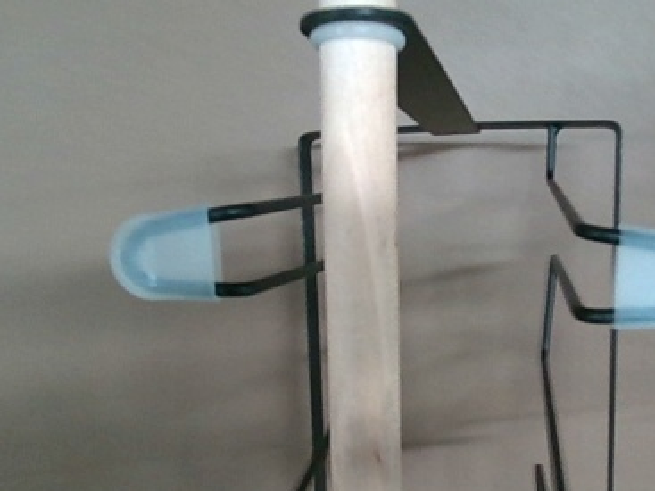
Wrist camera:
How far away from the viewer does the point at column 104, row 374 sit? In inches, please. 13.8 inches
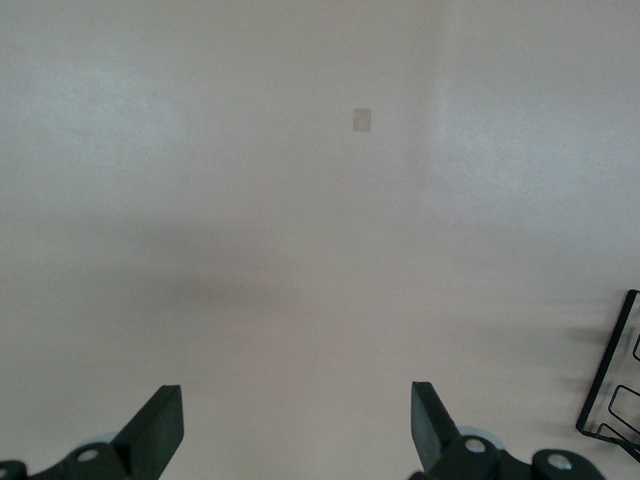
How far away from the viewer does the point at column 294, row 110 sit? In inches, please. 20.4 inches
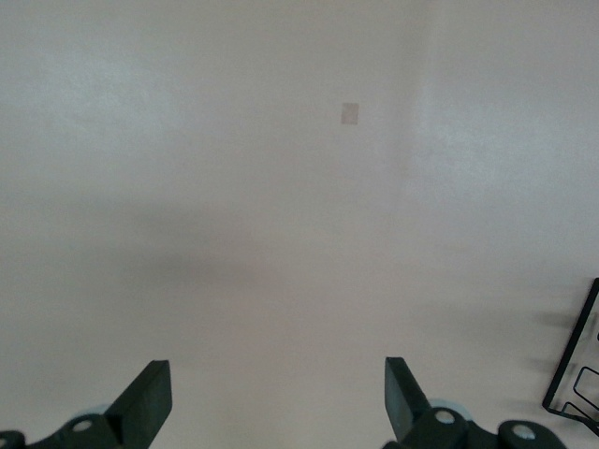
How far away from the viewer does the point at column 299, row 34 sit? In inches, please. 19.7 inches
